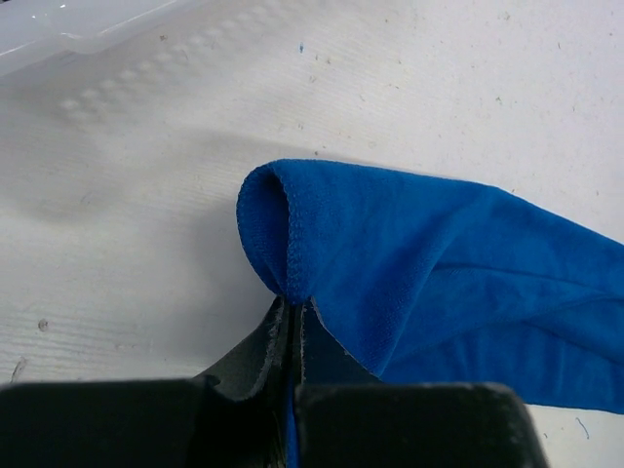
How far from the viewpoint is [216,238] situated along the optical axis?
0.204 metres

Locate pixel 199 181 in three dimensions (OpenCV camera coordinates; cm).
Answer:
(-6.3, -2.9, 20.2)

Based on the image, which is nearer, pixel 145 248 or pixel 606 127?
pixel 145 248

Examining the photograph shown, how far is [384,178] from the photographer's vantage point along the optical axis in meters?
0.220

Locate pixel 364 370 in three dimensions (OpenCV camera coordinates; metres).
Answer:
(0.009, 0.027, 0.077)

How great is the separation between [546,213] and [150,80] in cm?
28.2

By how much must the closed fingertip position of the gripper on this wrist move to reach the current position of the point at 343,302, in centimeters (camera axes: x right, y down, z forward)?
(2.2, 1.1, 5.8)

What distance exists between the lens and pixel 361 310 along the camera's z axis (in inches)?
8.43

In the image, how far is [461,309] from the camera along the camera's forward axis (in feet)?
0.825

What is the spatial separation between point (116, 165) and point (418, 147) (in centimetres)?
18.3

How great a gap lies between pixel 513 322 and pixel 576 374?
0.085m

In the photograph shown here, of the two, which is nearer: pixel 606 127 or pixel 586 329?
pixel 586 329

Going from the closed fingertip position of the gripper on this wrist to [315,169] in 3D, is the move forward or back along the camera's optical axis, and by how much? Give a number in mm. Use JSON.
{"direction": "forward", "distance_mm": 34}

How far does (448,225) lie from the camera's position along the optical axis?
0.795ft

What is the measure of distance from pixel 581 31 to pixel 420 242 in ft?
0.852

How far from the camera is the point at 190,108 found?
20.1cm

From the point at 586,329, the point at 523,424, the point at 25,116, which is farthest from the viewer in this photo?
the point at 586,329

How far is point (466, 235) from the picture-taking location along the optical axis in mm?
255

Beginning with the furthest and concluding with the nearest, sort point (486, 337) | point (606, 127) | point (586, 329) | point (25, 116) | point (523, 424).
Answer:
point (606, 127), point (586, 329), point (486, 337), point (25, 116), point (523, 424)

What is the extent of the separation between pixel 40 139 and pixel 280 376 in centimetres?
17.4

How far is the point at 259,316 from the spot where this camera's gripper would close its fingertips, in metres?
0.071

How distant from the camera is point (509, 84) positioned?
11.40 inches

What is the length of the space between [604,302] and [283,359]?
33.3cm

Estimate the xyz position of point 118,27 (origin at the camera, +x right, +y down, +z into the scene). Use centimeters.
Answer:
(-10.0, -10.5, 18.8)

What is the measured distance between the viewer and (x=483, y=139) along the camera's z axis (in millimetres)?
278

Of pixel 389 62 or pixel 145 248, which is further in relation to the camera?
pixel 389 62

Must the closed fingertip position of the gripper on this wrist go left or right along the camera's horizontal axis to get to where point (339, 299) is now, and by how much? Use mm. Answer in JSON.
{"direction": "right", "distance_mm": 20}
